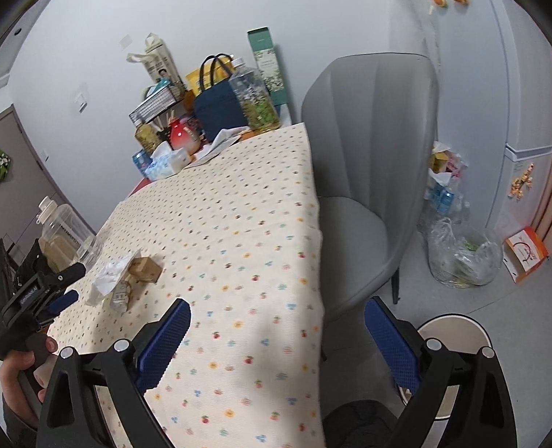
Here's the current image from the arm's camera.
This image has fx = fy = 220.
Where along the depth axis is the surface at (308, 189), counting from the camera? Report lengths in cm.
Approx. 34.1 centimetres.

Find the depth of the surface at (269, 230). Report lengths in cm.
Approx. 27.8 centimetres.

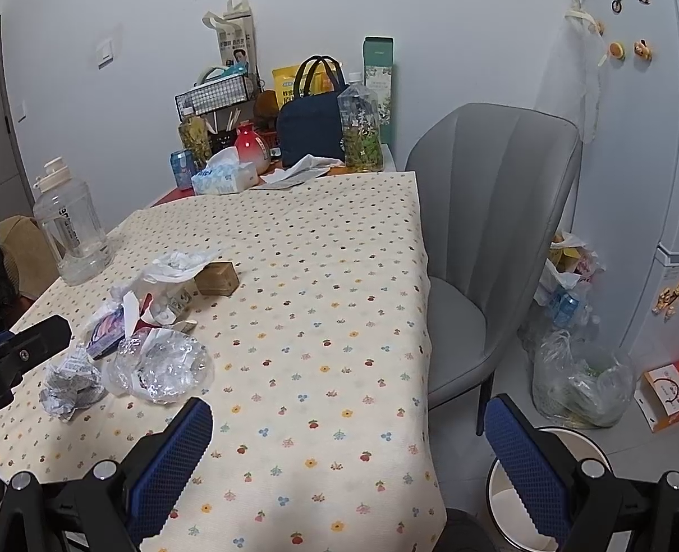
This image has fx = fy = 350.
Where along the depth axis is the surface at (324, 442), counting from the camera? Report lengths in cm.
Approx. 22.1 centimetres.

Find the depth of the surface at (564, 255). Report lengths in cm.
Approx. 105.2 centimetres.

